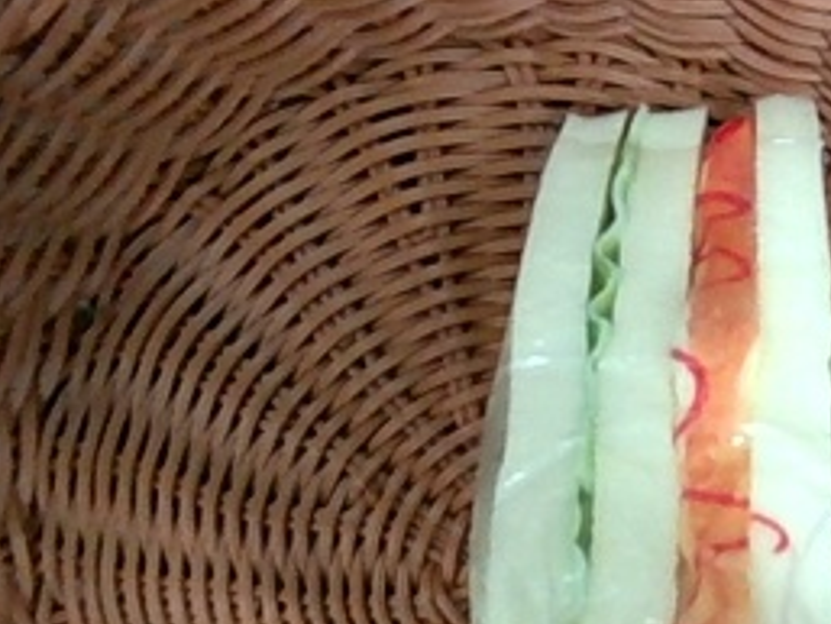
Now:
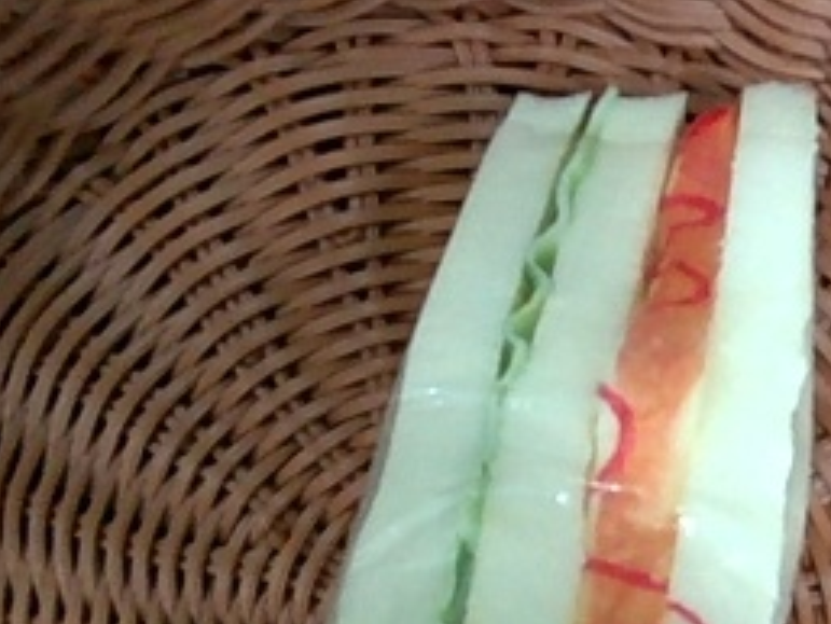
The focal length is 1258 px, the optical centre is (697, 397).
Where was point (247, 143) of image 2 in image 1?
[333, 160]
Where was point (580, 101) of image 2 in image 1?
[619, 117]
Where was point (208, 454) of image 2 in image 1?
[309, 427]
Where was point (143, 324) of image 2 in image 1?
[250, 319]
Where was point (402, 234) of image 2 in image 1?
[469, 230]
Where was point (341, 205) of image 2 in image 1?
[415, 208]
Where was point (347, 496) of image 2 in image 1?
[430, 457]
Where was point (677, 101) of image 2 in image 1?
[700, 112]
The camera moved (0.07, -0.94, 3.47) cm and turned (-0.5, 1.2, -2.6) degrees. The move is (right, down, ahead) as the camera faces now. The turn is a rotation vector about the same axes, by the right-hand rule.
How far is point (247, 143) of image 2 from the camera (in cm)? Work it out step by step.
Same point in image 1: (333, 160)
Lens distortion: small
Corrected for the turn = (333, 160) rotated by (0.5, -1.2, 2.6) degrees = (315, 130)
Shift in x = 315 - 247 = 68 px
Pixels from centre = 315 - 697 = -382 px
Depth = (focal length * move right - pixels from centre * move ahead) / shift = (1258 * 0.07 - (-382) * 3.47) / 68 = (88.06 - (-1325.54)) / 68 = 1413.6 / 68 = 20.8 cm
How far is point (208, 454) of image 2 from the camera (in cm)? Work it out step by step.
Same point in image 1: (309, 427)
Lens distortion: small
Corrected for the turn = (309, 427) rotated by (0.5, -1.2, 2.6) degrees = (279, 398)
Shift in x = 279 - 208 = 71 px
Pixels from centre = 279 - 697 = -418 px
Depth = (focal length * move right - pixels from centre * move ahead) / shift = (1258 * 0.07 - (-418) * 3.47) / 71 = (88.06 - (-1450.46)) / 71 = 1538.52 / 71 = 21.7 cm
